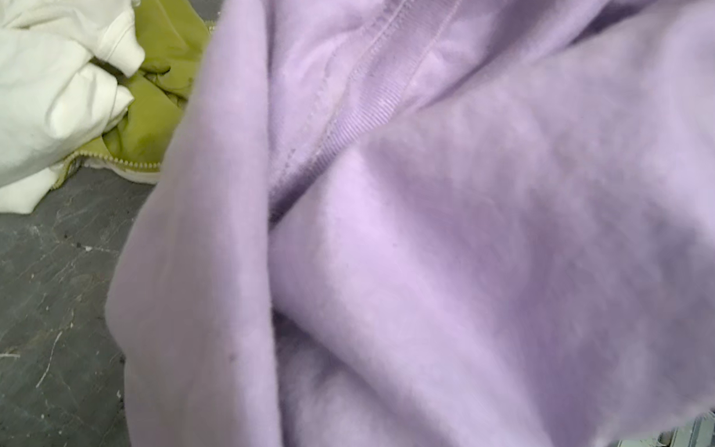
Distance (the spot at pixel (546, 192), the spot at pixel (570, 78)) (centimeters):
2.1
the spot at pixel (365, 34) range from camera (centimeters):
9.7
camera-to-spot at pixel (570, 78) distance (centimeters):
7.4
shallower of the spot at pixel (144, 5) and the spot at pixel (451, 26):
spot at pixel (451, 26)
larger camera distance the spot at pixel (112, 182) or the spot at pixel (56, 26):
spot at pixel (112, 182)
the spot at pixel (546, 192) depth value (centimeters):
7.0
